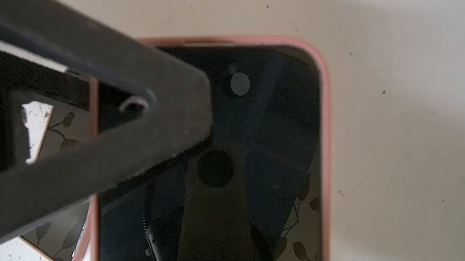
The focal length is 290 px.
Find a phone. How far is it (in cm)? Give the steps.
Pixel: (211, 231)
Edges: (91, 235), (328, 235)
Span in pixels = 328 - 91 = 237 px
True span: about 7.3 cm
Distance from the camera = focal length * true span / span in pixels = 290 * 7.3 / 237 = 8.9 cm
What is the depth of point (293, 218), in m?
0.087
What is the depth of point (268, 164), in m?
0.088
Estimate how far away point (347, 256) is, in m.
0.169
